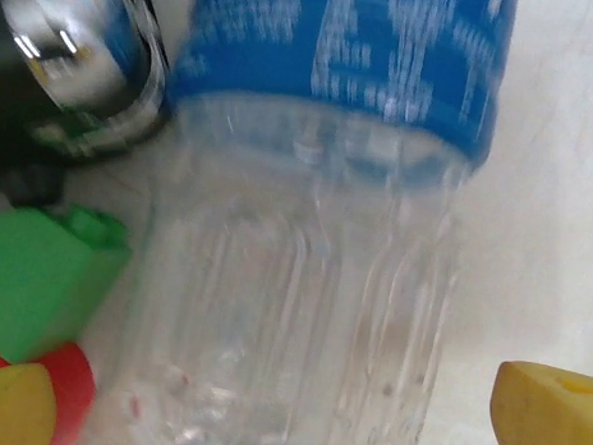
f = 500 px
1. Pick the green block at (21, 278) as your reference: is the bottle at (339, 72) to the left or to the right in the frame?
right
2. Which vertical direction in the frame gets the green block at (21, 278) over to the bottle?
up
